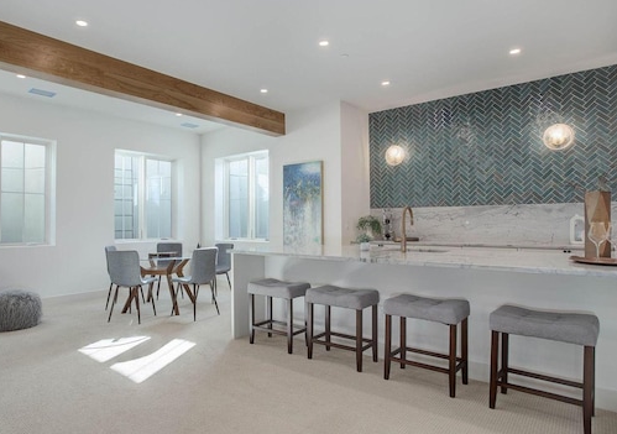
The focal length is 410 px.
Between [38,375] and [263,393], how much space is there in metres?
1.82

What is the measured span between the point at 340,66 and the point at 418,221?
2.47 metres

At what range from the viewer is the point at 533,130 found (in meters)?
5.08

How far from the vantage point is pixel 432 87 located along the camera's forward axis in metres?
5.37

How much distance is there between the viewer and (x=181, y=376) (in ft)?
9.90

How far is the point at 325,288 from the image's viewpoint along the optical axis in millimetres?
3510

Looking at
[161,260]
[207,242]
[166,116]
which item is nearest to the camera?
[161,260]

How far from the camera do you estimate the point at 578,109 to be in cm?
485

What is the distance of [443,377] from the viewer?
3122mm

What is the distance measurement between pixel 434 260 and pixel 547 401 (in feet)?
3.80

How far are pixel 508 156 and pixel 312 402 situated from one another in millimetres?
4056

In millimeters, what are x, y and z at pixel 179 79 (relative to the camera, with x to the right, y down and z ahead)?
(-1547, -1634, 4849)

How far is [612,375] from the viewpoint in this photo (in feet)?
8.53

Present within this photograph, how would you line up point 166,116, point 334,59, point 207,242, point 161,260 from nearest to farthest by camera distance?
point 334,59
point 161,260
point 166,116
point 207,242

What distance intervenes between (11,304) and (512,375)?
4.93 meters

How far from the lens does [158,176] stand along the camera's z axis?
7.76 meters

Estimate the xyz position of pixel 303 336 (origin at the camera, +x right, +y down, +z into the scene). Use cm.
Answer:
(-6, 122, 409)

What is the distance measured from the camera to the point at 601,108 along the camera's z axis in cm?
473

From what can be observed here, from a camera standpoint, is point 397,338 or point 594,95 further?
point 594,95

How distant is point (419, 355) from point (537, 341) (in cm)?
88

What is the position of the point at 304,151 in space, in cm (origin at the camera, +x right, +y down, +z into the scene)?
(-7, -98, 621)

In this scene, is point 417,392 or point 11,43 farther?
point 11,43

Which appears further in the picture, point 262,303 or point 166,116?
point 166,116
